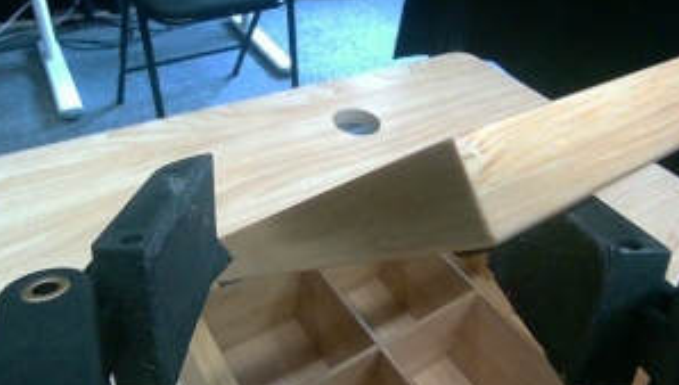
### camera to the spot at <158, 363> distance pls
Approximately 2.8 in

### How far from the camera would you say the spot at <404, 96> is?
Approximately 22.2 in

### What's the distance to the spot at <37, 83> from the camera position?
Approximately 59.2 in

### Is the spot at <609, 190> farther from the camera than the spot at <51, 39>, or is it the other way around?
The spot at <51, 39>

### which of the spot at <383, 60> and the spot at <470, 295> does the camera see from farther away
The spot at <383, 60>

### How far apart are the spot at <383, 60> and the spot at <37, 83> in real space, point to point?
Approximately 47.2 in

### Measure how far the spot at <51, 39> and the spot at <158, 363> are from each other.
Approximately 69.3 in

